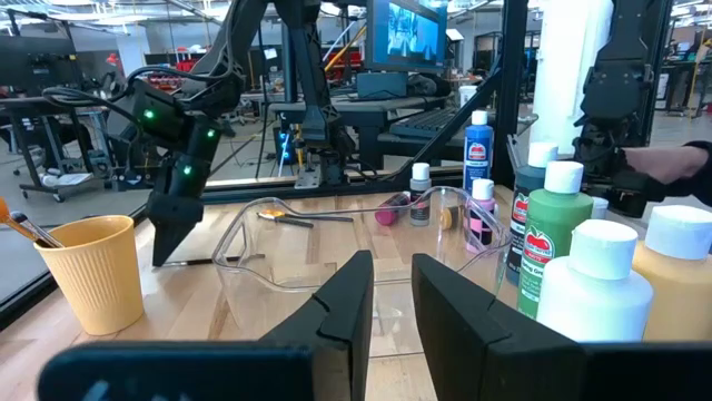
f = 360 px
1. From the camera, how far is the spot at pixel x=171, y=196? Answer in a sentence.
I'd estimate 0.413m.
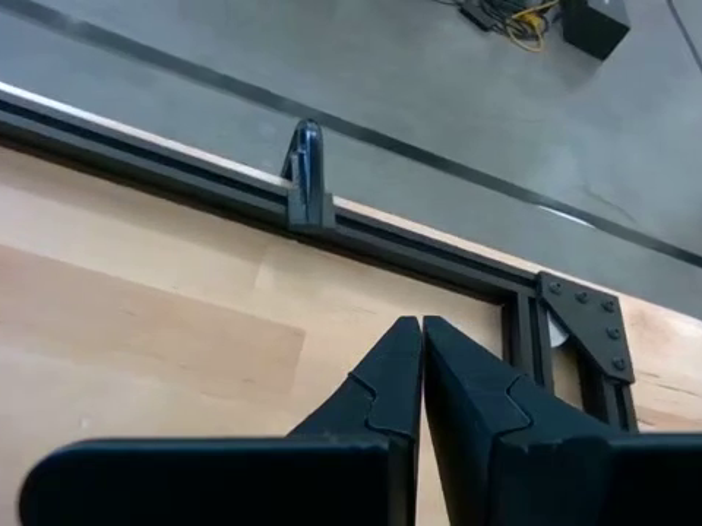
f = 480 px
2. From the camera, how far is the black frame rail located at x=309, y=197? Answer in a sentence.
I'd estimate 0.258m.
